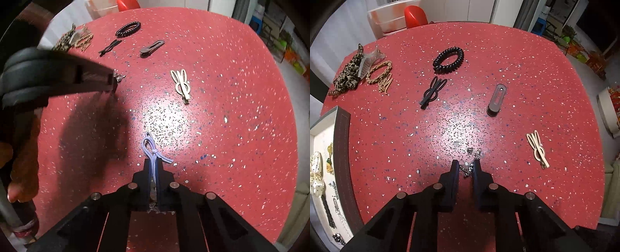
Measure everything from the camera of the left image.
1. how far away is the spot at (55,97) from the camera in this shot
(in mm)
179 mm or so.
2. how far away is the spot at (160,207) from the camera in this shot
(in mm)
65 mm or so.
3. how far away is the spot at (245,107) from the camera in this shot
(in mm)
130 mm or so.
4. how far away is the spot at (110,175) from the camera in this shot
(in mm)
134 mm or so.
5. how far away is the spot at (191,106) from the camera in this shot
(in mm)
140 mm or so.
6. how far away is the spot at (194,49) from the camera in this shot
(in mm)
161 mm or so.
